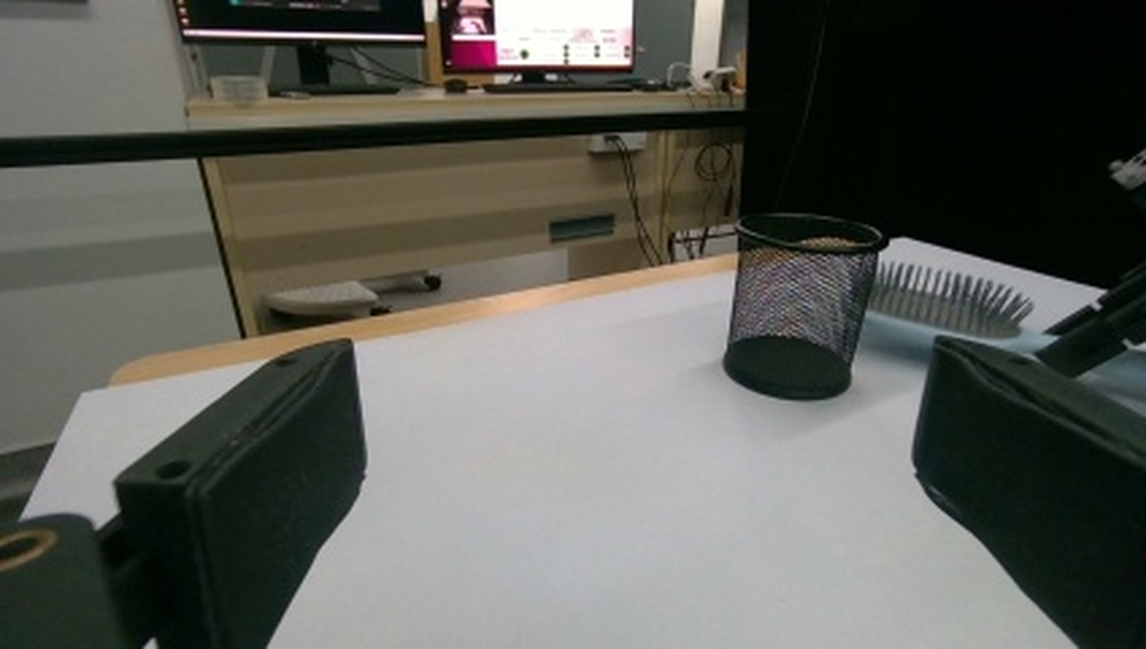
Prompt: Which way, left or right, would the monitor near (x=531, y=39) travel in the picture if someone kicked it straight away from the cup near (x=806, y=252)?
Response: left

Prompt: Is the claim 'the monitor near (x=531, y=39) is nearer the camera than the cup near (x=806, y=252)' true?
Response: no

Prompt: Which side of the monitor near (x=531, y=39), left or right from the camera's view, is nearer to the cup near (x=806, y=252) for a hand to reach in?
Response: right

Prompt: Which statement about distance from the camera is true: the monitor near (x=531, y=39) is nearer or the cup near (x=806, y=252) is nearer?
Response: the cup is nearer

